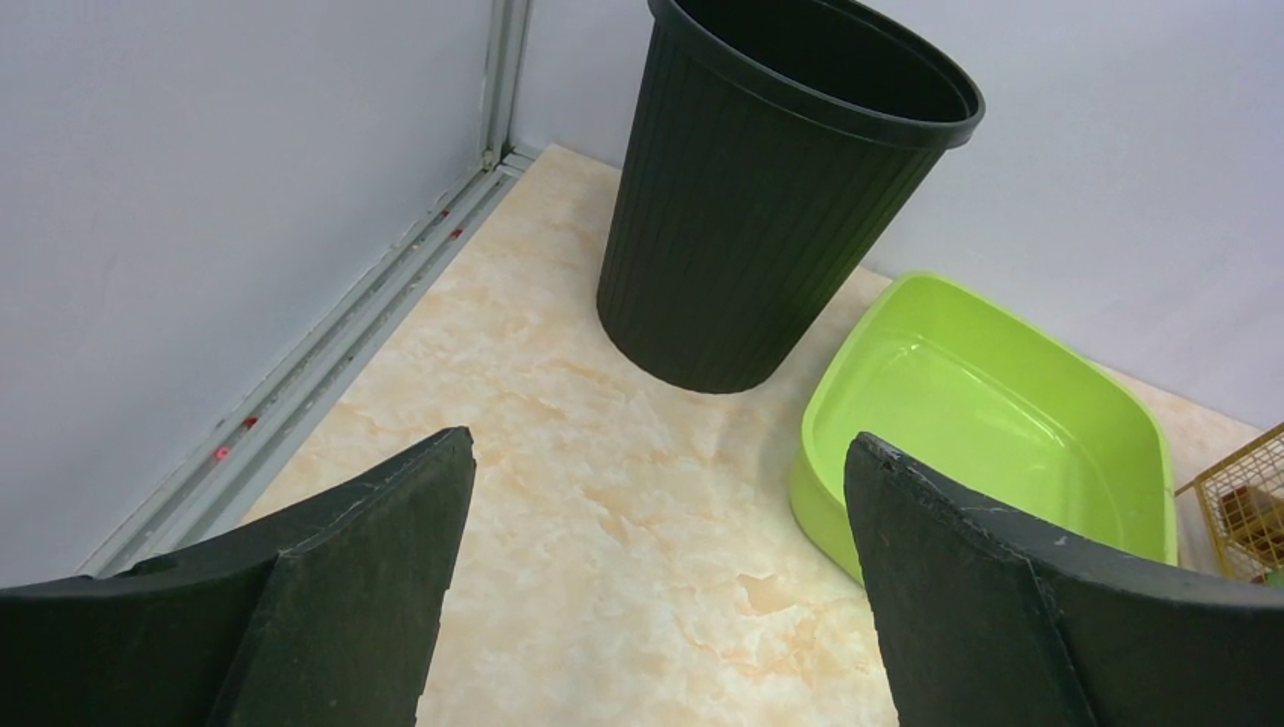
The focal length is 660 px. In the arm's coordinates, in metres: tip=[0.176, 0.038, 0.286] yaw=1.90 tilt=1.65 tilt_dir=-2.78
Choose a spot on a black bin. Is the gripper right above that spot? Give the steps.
Black bin: pixel (804, 105)
Where the gripper would land: below the image
Gap right in the image ≈ 0.087 m
Gap up in the image ≈ 0.260 m
Image right, in the arm's axes = (cos(yaw), sin(yaw)) = (cos(1.90), sin(1.90)) = (-0.323, 0.946)
Image up, in the arm's axes = (-sin(yaw), cos(yaw)) = (-0.946, -0.323)
Move = gap right × image right + gap up × image up = 0.087 × (-0.323, 0.946) + 0.260 × (-0.946, -0.323) = (-0.274, -0.002) m
New position = tip + move = (0.176, 0.038) + (-0.274, -0.002) = (-0.098, 0.036) m
Length of the move = √((-0.274)² + (-0.002)²) = 0.274 m
Lined up (within 0.02 m)? 0.274 ≥ 0.02, so no
